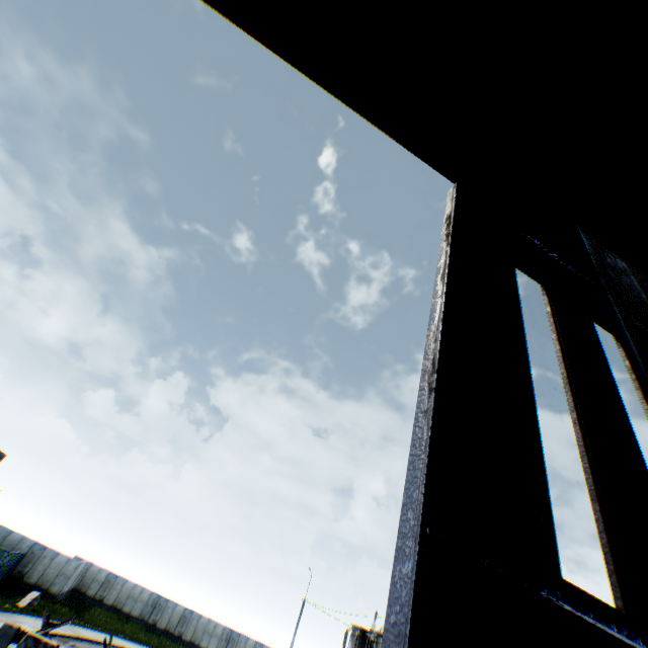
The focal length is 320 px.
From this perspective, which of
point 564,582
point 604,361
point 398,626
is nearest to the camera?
point 398,626

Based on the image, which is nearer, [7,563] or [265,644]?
[7,563]

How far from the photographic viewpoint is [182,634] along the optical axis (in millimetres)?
42219

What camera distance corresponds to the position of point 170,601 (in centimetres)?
4338

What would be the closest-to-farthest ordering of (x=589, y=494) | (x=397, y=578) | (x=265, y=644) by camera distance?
(x=397, y=578)
(x=589, y=494)
(x=265, y=644)

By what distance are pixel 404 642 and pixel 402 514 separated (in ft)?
2.03

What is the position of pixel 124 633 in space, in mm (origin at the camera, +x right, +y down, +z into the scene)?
(-20136, 31147, 32625)

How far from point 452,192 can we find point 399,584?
5486 millimetres

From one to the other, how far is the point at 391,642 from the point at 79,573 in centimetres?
5325

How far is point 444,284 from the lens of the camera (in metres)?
3.58

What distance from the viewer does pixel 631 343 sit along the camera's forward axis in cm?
341

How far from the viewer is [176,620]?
42.7 metres

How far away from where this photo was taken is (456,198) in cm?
515

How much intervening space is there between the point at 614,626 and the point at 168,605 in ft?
193

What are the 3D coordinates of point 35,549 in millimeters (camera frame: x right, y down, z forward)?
(-28728, 22467, 32312)

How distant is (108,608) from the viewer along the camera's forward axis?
1599 inches

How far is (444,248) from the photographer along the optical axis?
423 cm

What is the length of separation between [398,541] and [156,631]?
5882cm

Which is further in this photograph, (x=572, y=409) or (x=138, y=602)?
(x=138, y=602)

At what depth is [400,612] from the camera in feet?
5.54

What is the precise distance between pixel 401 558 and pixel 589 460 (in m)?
2.41

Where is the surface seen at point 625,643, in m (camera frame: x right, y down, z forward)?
(2.00, 2.13, 2.16)

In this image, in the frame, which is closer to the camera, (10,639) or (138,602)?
(10,639)
